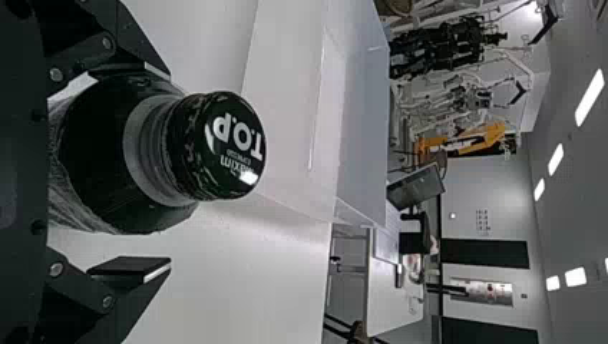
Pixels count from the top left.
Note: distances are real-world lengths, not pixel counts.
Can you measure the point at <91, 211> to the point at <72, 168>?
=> 1.4 centimeters
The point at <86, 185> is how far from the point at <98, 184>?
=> 0.4 centimeters
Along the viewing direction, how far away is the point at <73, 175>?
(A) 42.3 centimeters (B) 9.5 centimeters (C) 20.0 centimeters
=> B
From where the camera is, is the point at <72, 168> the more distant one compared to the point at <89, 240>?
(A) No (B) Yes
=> A
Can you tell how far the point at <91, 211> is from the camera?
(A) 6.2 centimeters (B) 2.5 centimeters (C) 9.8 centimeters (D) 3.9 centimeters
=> C
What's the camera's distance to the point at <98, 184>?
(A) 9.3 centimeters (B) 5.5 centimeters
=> A
